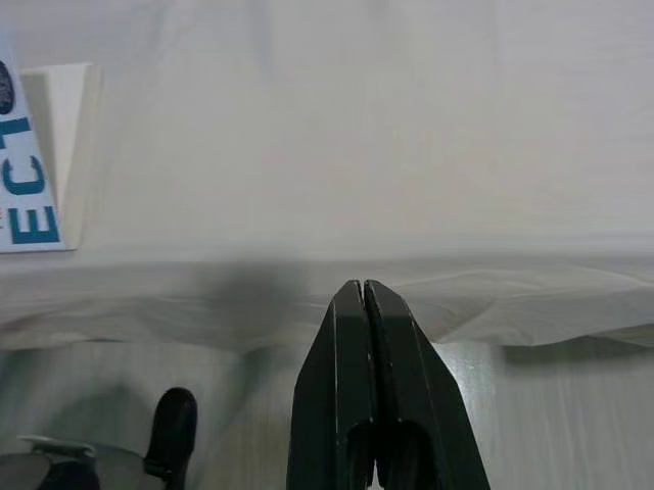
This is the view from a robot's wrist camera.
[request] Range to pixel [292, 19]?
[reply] 0.323 m.
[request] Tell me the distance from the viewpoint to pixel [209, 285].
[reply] 0.301 m.
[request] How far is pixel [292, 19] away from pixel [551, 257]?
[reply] 0.264 m.
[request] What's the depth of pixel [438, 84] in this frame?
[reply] 0.300 m.
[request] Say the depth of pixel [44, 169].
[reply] 0.283 m.
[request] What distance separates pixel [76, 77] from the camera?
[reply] 0.315 m.
